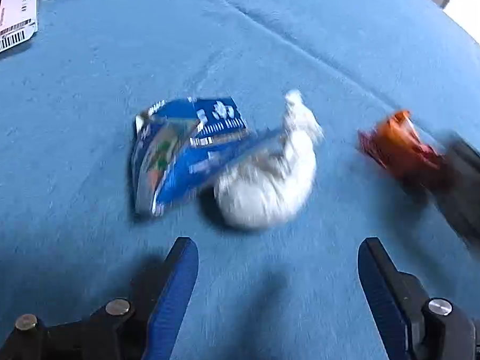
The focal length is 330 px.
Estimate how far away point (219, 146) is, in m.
0.157
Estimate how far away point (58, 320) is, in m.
0.108
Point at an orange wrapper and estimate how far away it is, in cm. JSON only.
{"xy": [398, 144], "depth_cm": 21.3}
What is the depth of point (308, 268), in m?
0.162
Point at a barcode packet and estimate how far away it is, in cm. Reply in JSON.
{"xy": [14, 11], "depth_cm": 17.8}
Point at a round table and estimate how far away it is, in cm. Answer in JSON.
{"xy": [329, 8], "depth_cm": 34.0}
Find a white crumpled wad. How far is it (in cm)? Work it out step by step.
Location: (270, 179)
Edge pixels: (254, 151), (309, 196)
Span in pixels = √((309 - 254)² + (196 - 151)²) = 71 px
Physical span ≈ 3.3 cm
Depth = focal length · physical span / span in pixels = 330 · 3.3 / 71 = 15.3 cm
